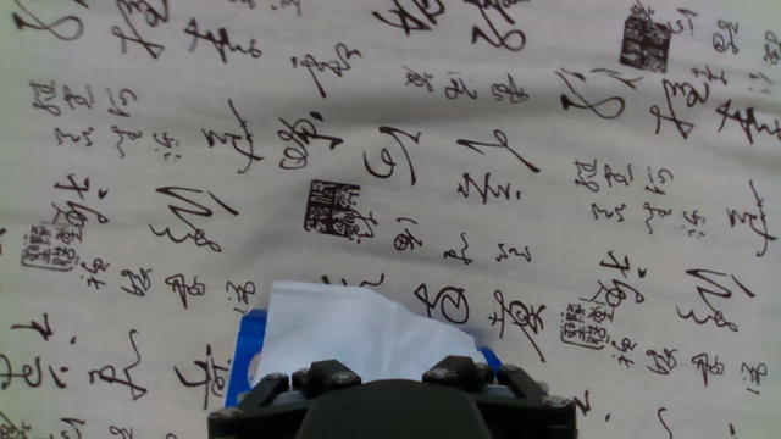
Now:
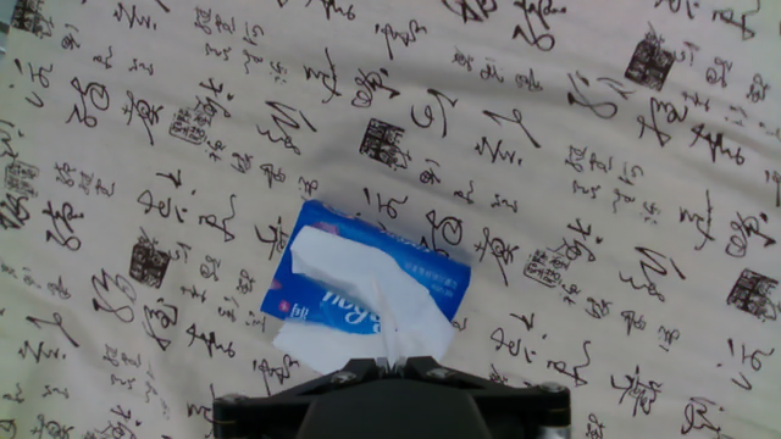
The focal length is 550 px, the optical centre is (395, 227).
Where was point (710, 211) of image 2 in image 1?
[761, 205]
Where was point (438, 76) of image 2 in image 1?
[391, 107]
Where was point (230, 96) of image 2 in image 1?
[102, 194]
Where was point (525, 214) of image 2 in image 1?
[542, 260]
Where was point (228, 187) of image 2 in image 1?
[124, 320]
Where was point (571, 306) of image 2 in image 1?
[630, 367]
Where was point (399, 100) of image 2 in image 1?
[344, 149]
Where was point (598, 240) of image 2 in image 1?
[641, 273]
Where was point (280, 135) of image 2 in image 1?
[186, 232]
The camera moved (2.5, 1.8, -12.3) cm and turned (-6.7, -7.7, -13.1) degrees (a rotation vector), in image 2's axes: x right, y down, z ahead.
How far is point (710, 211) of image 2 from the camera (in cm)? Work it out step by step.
Match in image 1: (761, 205)
Lens distortion: small
Corrected for the turn = (761, 205) rotated by (6.7, 7.7, 13.1) degrees = (882, 237)
Disparity in x = 882 − 710 = 172 px
Pixels from centre = 882 − 395 = 487 px
Depth = (focal length × move right − pixels from centre × move ahead) ÷ disparity = (550 × 2.5 − 487 × (-12.3)) ÷ 172 = (1375 − (-5990.1)) ÷ 172 = 7365.1 ÷ 172 = 42.8 cm
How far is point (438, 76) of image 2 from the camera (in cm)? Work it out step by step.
Match in image 1: (391, 107)
Lens distortion: small
Corrected for the turn = (391, 107) rotated by (6.7, 7.7, 13.1) degrees = (502, 47)
Disparity in x = 502 − 438 = 64 px
Pixels from centre = 502 − 395 = 107 px
Depth = (focal length × move right − pixels from centre × move ahead) ÷ disparity = (550 × 2.5 − 107 × (-12.3)) ÷ 64 = (1375 − (-1316.1)) ÷ 64 = 2691.1 ÷ 64 = 42.0 cm
